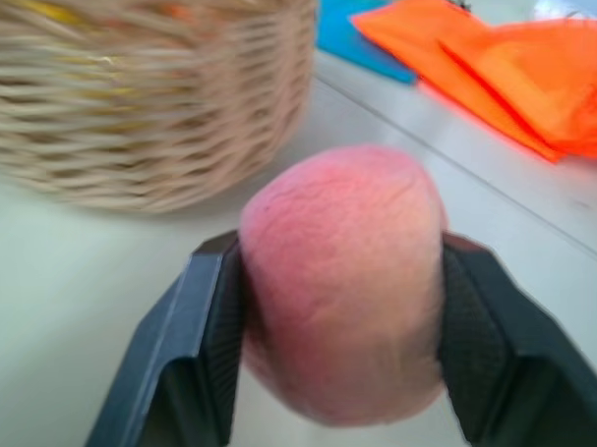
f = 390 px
From point x=414, y=228 to the peach at x=342, y=284 it is 1.9 centimetres.
Measured from the camera, the peach at x=342, y=284 is 7.3 centimetres away.
The camera's distance to point x=388, y=56 is greater than its distance to point x=414, y=228 by 24.6 centimetres.
The distance between the lens and point x=286, y=393 is 8.3 centimetres.
Between point x=388, y=56 and point x=331, y=414, the distance is 31.0 centimetres.
